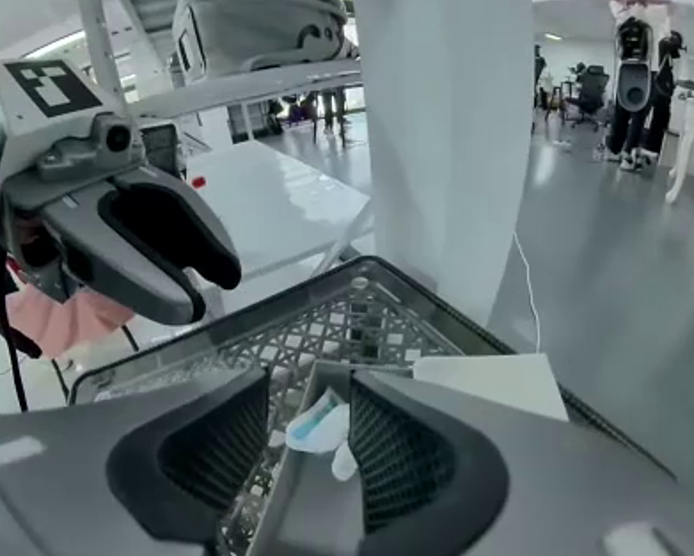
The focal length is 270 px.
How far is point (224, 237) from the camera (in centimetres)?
16.1

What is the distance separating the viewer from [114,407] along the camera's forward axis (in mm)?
57

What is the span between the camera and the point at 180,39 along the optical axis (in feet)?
1.461

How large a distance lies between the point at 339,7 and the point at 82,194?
0.685 metres

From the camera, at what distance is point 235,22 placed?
379 mm

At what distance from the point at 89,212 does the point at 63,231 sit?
0.020 m

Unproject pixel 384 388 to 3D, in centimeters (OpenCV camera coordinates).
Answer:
(1.4, 4.0, 9.5)

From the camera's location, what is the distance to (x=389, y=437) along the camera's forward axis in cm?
9.2

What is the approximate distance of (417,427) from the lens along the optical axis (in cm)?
7.7

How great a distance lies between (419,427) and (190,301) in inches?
4.25

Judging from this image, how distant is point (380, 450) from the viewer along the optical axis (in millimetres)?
98

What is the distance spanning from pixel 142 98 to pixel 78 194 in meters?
0.438

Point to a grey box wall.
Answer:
(297, 553)

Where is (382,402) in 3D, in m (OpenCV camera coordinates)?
(0.013, 0.044, 0.092)

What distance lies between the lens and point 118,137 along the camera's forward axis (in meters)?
0.130
